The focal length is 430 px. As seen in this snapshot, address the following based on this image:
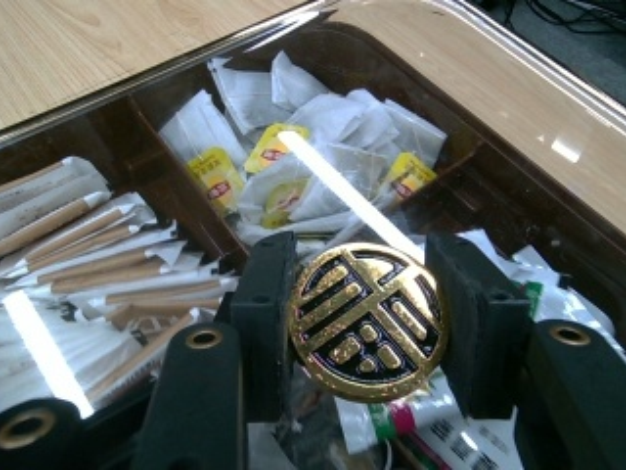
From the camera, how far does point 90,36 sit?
32.7 centimetres

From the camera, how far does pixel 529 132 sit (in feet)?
0.956

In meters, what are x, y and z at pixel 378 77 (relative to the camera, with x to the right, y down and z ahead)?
(0.037, -0.089, 0.240)

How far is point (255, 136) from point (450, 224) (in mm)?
120

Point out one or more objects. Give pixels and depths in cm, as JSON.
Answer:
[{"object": "lid", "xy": [535, 126], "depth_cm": 29.5}]

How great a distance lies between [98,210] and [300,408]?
0.438 ft

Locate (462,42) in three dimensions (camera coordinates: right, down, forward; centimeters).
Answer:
(12.2, -15.6, 34.1)

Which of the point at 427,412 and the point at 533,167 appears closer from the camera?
the point at 427,412

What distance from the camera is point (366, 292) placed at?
0.269ft

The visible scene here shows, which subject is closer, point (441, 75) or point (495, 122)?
point (495, 122)

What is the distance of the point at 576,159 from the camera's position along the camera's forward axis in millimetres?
280

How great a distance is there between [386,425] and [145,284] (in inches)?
4.11

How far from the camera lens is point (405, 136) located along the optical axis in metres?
0.224

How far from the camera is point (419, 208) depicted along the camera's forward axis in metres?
0.212

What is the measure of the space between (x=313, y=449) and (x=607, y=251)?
14.9 cm

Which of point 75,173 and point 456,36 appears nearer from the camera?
point 75,173

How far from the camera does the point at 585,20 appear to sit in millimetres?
1479

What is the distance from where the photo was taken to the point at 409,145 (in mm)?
226
